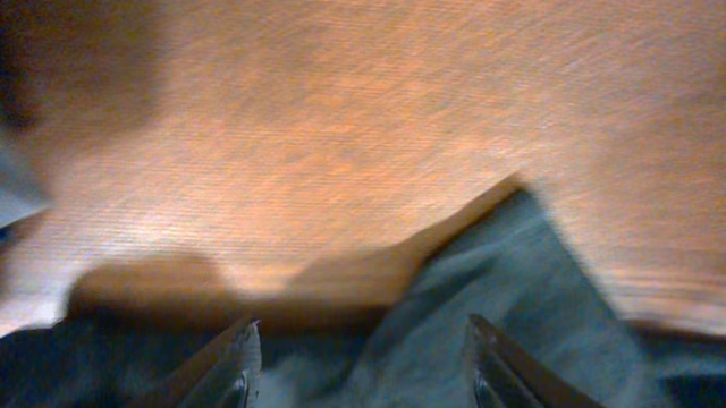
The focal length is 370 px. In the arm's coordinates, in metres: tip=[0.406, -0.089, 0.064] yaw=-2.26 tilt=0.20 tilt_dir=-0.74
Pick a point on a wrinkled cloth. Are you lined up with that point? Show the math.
Wrinkled cloth: at (505, 275)
Going straight down, the gripper lands at: (361, 238)
Offset right in the picture ≈ 0.067 m
Offset up in the picture ≈ -0.019 m
Picture right, in the arm's axes = (cos(yaw), sin(yaw)) = (cos(-2.26), sin(-2.26)) = (-0.636, -0.772)
Picture up, in the arm's axes = (-sin(yaw), cos(yaw)) = (0.772, -0.636)
Move = offset right × picture right + offset up × picture up = 0.067 × (-0.636, -0.772) + (-0.019) × (0.772, -0.636) = (-0.057, -0.040) m
New position = tip + move = (0.406, -0.089) + (-0.057, -0.040) = (0.349, -0.129) m
Length of the move = √((-0.057)² + (-0.040)²) = 0.070 m
Lined up (within 0.02 m)? 0.070 ≥ 0.02, so no
